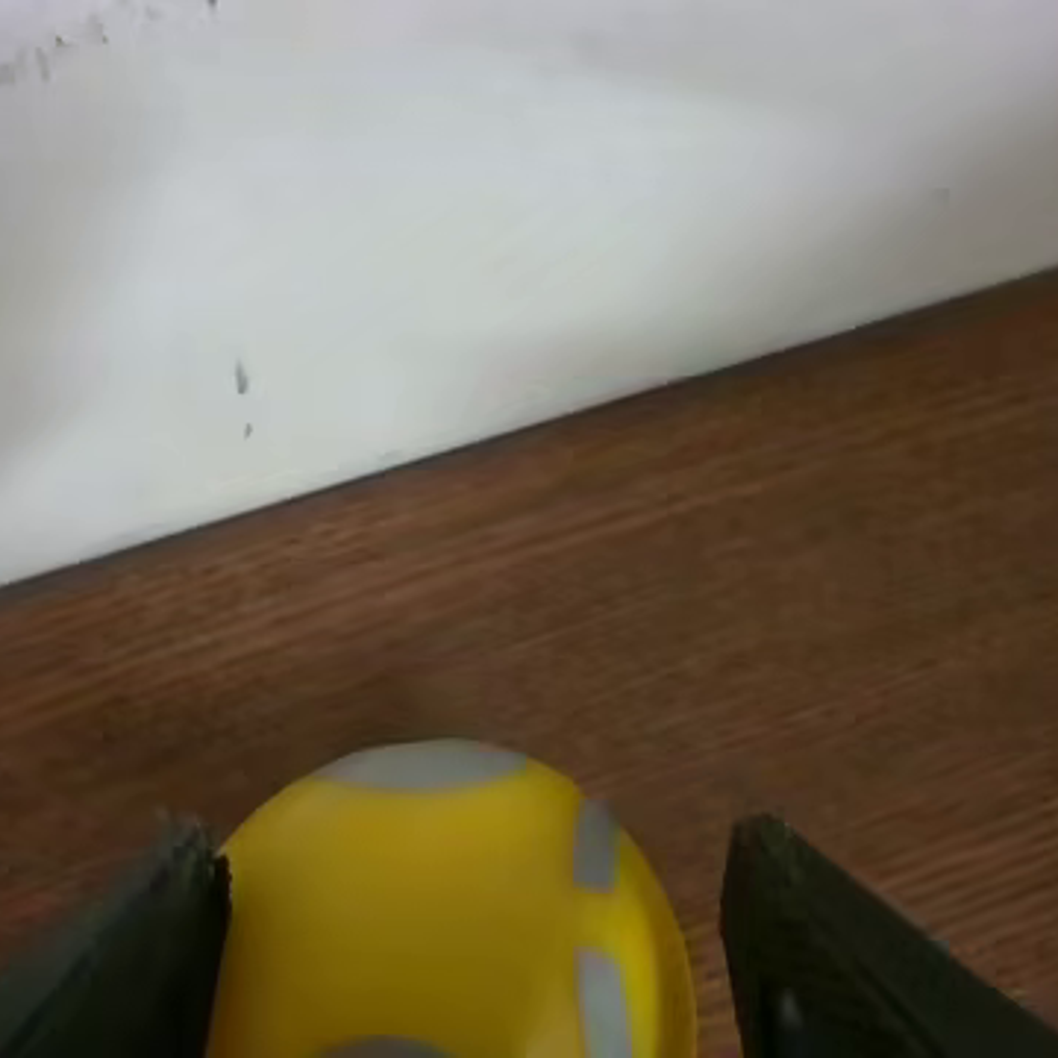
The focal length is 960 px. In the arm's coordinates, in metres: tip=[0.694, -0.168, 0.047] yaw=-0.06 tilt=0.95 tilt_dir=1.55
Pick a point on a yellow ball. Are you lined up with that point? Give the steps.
Yellow ball: at (456, 930)
Spot straight below the gripper: (471, 868)
Error right in the picture ≈ -0.001 m
Error up in the picture ≈ -0.008 m
Picture right, in the arm's axes = (cos(yaw), sin(yaw)) = (cos(-0.06), sin(-0.06)) = (0.998, -0.060)
Picture up, in the arm's axes = (-sin(yaw), cos(yaw)) = (0.060, 0.998)
Move = error right × picture right + error up × picture up = -0.001 × (0.998, -0.060) + (-0.008) × (0.060, 0.998) = (-0.001, -0.008) m
Target = tip + move = (0.694, -0.168) + (-0.001, -0.008) = (0.693, -0.176) m
Length of the move = √((-0.001)² + (-0.008)²) = 0.008 m
Lined up (within 0.02 m)? 0.008 < 0.02, so yes
